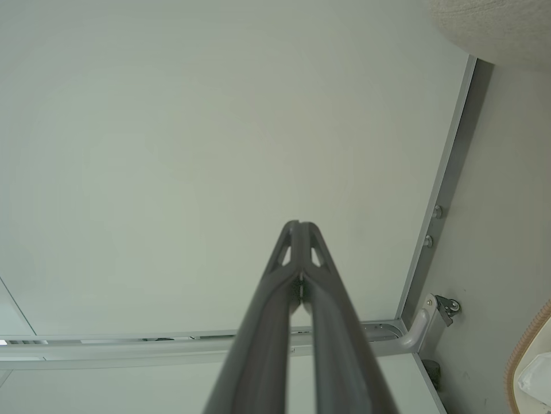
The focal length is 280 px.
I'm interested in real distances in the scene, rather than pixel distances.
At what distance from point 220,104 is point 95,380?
0.768m

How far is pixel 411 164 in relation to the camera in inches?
25.51

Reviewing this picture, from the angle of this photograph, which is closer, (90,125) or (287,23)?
(287,23)

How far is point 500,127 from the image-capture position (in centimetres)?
55.7

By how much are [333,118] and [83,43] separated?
0.490 metres

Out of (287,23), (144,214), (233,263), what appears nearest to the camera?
(287,23)

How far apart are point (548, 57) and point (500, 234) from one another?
0.480 m

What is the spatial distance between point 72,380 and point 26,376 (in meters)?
0.131

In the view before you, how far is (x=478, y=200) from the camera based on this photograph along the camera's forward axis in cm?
62.3

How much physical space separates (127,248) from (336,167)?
0.551 metres

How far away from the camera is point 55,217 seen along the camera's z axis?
0.671 m

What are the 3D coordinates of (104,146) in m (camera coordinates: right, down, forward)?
(-0.357, -0.125, 0.601)

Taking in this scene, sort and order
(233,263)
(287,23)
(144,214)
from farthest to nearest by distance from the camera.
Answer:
(233,263) > (144,214) > (287,23)

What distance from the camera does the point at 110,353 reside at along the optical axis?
31.63 inches

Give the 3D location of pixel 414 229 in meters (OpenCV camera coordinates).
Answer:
(0.372, 0.060, 0.736)

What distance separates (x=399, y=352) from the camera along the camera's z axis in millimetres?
769

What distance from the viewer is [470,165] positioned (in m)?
0.653

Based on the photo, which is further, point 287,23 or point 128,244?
point 128,244

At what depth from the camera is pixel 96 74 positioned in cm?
53.8

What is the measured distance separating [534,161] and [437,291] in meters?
0.458

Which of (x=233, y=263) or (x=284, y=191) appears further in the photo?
(x=233, y=263)

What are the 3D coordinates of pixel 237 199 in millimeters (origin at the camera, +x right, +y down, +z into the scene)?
(-88, -16, 678)

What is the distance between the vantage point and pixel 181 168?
0.634 metres
